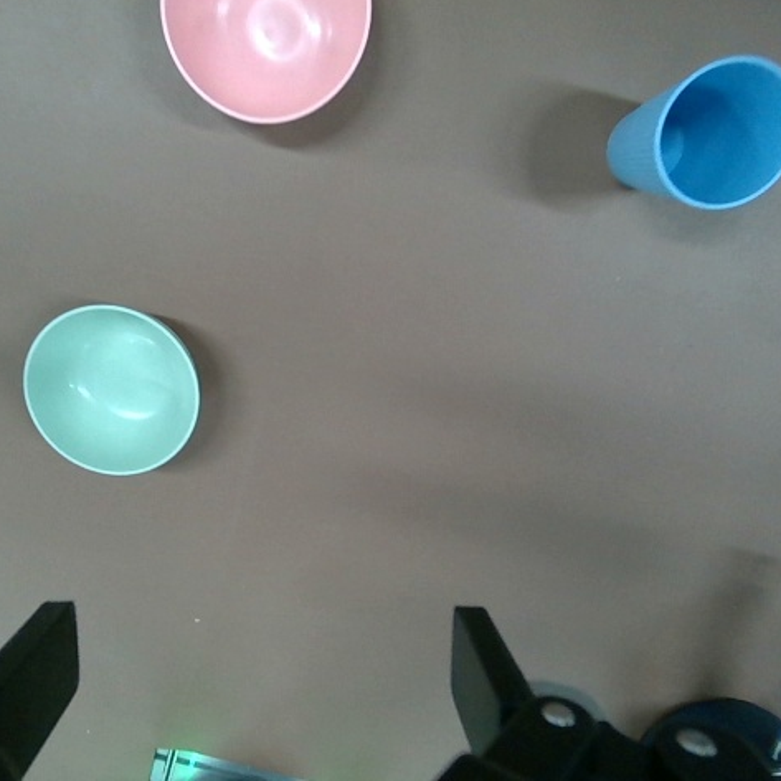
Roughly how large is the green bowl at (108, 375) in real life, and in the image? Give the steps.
Actual size ~ 13.4 cm
Opposite edges: (23, 390), (198, 390)
Size in the image = 198 - 23 = 175 px
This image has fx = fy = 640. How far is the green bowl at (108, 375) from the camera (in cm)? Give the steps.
Depth = focal length * actual size / size in the image = 640 * 13.4 / 175 = 49.0 cm
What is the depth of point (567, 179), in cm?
47.8
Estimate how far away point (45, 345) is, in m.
0.489
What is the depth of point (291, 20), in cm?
44.9
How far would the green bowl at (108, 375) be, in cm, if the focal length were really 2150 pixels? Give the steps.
Depth = focal length * actual size / size in the image = 2150 * 13.4 / 175 = 164.6 cm
